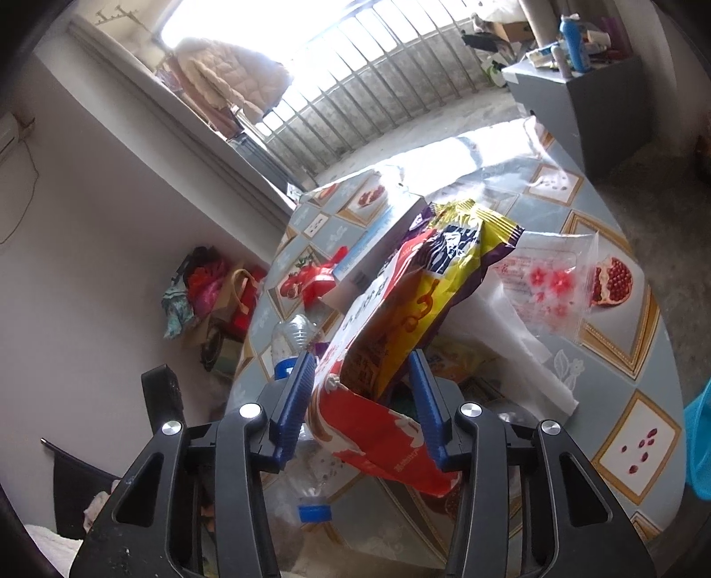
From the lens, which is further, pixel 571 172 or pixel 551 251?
pixel 571 172

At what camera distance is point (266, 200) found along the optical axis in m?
1.280

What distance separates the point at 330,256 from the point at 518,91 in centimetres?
97.4

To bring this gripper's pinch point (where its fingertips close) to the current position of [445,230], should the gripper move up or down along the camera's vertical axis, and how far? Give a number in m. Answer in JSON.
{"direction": "up", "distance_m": 0.075}

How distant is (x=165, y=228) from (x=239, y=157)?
0.495 m

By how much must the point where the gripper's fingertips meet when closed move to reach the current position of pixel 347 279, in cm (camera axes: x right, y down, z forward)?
(-1.9, -5.2, 17.0)

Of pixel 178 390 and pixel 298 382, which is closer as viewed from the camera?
pixel 298 382

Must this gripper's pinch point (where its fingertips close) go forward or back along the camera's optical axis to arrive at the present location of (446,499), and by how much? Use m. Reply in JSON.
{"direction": "forward", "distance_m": 0.045}

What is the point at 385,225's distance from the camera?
297 millimetres

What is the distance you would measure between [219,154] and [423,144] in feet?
3.918

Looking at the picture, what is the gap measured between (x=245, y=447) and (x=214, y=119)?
1942 millimetres

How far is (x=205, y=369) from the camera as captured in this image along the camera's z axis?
1.166 metres

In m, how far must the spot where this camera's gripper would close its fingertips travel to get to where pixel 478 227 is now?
0.099

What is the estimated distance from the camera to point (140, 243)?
3.452 ft

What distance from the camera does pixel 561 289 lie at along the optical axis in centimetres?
17.2

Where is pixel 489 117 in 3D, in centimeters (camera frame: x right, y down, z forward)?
(75.1, -105.5, 125.6)

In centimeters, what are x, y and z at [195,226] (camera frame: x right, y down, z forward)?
(-78.7, -31.0, 106.7)

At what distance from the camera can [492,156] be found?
353 millimetres

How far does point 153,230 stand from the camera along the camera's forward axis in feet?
3.352

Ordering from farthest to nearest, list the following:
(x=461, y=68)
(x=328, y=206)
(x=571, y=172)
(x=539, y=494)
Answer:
(x=461, y=68), (x=328, y=206), (x=571, y=172), (x=539, y=494)

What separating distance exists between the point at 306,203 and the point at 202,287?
2.417ft

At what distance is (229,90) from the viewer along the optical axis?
1.208m

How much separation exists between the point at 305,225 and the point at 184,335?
1.062 m

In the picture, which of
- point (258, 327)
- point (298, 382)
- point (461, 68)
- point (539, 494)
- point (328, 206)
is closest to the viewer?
point (539, 494)

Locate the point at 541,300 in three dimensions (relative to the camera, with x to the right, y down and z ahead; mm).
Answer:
(144, 6, 187)

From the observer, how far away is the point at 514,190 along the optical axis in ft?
0.978
